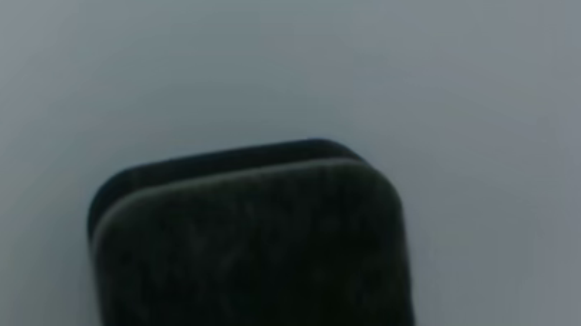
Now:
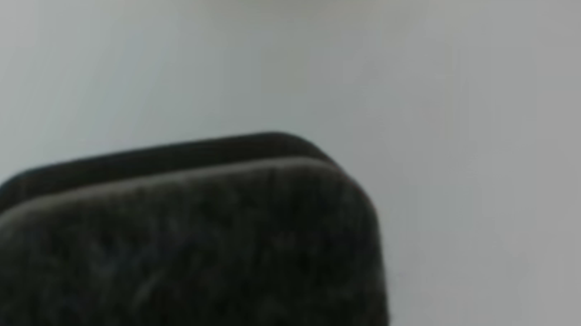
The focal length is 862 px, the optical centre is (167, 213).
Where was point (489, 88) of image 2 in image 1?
out of view
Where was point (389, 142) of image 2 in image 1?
out of view
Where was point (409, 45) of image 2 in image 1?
out of view
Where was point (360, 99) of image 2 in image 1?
out of view
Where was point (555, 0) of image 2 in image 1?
out of view
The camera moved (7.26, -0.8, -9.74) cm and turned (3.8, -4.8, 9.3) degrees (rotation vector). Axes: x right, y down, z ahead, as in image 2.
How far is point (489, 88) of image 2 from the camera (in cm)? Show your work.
Same point in image 1: out of view, so can't triangulate
Depth by eye ≈ 25.0 cm
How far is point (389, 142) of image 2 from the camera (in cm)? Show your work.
Same point in image 1: out of view, so can't triangulate
Depth by eye ≈ 25.1 cm
